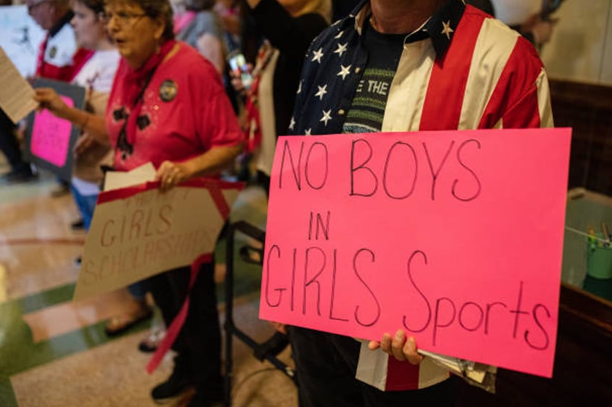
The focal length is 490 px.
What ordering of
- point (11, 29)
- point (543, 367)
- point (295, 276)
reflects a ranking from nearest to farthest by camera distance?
point (543, 367), point (295, 276), point (11, 29)

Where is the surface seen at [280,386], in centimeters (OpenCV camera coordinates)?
(-11, 76, 202)

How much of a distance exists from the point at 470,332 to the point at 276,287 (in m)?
0.34

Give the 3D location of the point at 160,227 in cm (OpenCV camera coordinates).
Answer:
(-45, 8, 153)

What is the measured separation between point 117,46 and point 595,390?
1663mm

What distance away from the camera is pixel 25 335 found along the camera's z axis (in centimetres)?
237

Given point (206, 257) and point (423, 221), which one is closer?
point (423, 221)

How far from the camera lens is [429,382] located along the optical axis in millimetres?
922

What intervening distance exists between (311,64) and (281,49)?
753mm

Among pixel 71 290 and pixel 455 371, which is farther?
pixel 71 290

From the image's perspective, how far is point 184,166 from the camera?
152cm

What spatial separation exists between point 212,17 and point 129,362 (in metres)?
2.02

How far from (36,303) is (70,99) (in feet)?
4.05

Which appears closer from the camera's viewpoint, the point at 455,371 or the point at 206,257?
the point at 455,371

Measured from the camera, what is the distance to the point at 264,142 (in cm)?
217

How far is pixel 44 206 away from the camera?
3962 millimetres

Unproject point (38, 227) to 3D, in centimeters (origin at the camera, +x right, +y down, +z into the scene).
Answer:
(-195, 17, 358)

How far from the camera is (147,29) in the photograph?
1.55m

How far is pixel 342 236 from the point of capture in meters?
0.84

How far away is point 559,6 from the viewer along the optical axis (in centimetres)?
219

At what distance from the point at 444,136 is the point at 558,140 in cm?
16

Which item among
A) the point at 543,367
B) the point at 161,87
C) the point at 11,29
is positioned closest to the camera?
the point at 543,367

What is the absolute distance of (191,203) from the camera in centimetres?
157
